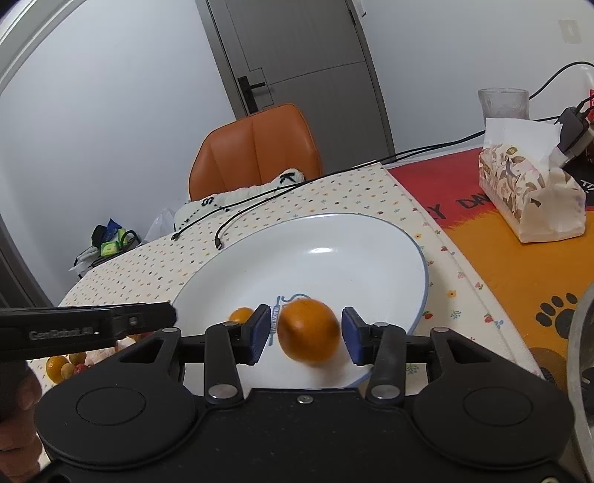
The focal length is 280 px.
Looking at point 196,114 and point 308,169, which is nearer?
point 308,169

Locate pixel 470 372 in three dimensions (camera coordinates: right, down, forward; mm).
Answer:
(43, 33, 58)

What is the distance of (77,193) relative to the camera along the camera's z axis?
61.85 inches

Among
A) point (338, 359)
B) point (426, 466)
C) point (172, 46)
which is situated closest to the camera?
point (426, 466)

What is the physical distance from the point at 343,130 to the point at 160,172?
1220 mm

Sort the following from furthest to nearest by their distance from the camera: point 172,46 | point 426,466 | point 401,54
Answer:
point 172,46, point 401,54, point 426,466

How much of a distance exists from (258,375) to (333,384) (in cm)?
6.4

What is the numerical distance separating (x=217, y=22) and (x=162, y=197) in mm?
1212

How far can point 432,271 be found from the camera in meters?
0.21

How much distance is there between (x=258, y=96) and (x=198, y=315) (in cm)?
156.4

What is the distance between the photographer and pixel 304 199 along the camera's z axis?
1.474 feet

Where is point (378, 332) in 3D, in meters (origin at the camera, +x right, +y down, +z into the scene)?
(0.026, 0.032, 0.095)

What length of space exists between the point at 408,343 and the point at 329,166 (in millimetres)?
1715

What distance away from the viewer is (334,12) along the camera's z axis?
122.6 centimetres

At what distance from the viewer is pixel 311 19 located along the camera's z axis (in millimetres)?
1245

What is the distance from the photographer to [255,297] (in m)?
0.25

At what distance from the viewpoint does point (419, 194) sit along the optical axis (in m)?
0.35

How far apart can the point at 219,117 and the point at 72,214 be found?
1.47 m

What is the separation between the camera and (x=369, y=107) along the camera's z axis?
5.057ft

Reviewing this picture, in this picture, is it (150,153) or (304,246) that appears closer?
(304,246)

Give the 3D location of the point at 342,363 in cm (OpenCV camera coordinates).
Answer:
(2.1, 6.9, 15.0)

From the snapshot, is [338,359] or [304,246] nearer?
[338,359]

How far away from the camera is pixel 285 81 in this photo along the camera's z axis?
143.0 cm
